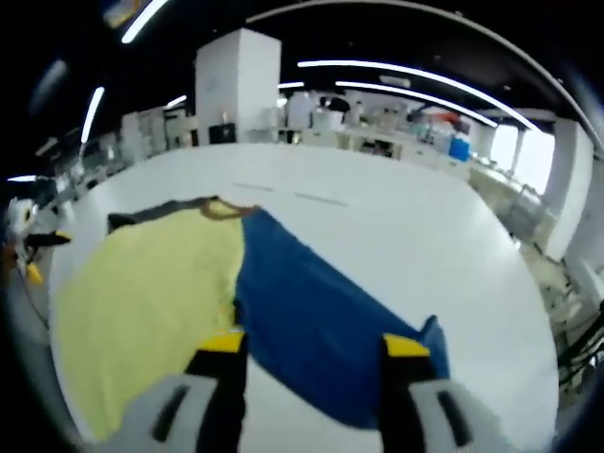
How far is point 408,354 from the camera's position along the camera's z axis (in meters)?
0.08

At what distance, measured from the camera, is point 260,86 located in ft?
7.68

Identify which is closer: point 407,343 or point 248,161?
point 407,343

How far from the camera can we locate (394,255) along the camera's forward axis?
0.822ft

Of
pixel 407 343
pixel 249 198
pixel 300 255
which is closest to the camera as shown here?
pixel 407 343

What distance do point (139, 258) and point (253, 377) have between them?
25.8cm

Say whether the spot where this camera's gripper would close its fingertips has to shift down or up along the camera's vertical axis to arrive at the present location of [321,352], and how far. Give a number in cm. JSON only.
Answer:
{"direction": "down", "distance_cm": 3.3}

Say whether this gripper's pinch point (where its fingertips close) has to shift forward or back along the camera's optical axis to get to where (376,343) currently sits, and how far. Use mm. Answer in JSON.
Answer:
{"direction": "forward", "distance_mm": 22}

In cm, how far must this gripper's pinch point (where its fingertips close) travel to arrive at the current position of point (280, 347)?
5.1

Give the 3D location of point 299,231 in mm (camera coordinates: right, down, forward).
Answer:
(-13, -19, 294)

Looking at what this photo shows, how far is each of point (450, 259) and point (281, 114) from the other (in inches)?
107.00

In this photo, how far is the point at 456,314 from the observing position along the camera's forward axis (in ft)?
0.54

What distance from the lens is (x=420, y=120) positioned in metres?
3.98

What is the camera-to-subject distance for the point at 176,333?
14.7cm

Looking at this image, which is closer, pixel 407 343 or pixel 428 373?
pixel 428 373

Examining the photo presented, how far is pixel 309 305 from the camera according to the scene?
187 mm

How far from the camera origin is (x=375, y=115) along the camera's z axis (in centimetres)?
440.7

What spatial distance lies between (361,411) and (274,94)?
12.322ft

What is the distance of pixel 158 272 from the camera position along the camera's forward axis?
209 millimetres

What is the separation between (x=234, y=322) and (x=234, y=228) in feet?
0.54

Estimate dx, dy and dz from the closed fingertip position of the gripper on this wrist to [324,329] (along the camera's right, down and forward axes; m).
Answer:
(0.003, 0.020, 0.038)

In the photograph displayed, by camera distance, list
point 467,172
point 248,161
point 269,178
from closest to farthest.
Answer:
point 269,178, point 248,161, point 467,172

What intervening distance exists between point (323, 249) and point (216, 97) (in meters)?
3.24

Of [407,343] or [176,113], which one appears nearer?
[407,343]

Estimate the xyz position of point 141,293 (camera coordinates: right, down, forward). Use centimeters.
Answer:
(-21.0, 6.1, 17.9)

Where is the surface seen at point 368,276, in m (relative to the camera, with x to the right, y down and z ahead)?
(0.069, 0.037, 0.220)

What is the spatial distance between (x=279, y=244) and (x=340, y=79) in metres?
6.22
